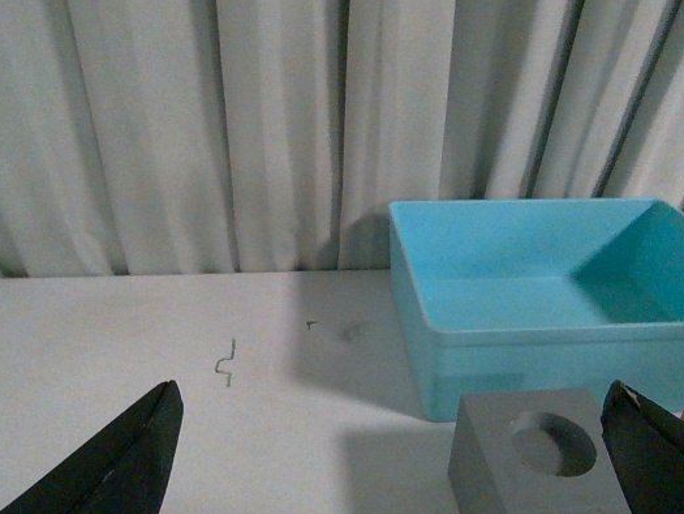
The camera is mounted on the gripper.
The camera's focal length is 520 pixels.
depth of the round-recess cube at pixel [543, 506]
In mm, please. 269 mm
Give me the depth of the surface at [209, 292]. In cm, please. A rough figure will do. 60 cm
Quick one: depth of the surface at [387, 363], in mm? 493 mm
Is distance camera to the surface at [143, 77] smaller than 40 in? yes
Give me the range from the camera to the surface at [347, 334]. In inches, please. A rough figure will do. 21 in
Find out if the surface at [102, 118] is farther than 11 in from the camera yes
